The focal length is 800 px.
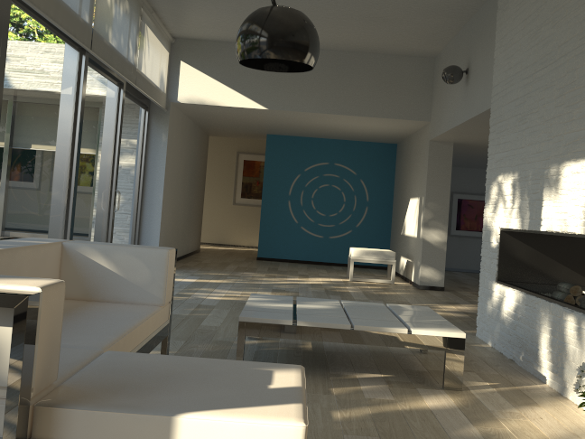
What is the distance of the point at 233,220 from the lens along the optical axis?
17.8m

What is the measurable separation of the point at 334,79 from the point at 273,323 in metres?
6.62

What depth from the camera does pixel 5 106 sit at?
5.01m

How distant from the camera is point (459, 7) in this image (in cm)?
792

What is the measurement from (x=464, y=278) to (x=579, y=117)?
9050 millimetres

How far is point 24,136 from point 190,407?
12.6 feet

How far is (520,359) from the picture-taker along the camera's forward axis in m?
5.24

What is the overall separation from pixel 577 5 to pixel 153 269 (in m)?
2.80

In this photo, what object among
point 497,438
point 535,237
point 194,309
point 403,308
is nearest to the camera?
point 497,438

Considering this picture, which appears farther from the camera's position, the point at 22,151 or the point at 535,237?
the point at 535,237

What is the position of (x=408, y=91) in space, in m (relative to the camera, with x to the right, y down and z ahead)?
(1.53, -1.68, 10.45)

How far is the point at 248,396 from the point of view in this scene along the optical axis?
2.23 meters

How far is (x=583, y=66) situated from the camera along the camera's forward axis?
4.39 metres

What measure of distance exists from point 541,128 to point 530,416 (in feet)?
6.58

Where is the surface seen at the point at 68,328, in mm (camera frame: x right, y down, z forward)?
(-869, 420, 3138)

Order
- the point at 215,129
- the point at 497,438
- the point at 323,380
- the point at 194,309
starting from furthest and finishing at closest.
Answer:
the point at 215,129
the point at 194,309
the point at 323,380
the point at 497,438

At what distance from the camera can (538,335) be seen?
4882 mm

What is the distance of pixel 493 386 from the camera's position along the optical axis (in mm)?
4521

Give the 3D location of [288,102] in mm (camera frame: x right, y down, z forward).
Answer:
(-53, -1538, 10457)

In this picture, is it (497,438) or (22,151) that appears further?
(22,151)

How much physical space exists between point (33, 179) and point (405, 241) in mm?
7288

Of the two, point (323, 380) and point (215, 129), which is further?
point (215, 129)

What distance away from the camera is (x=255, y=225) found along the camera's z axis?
17761 millimetres
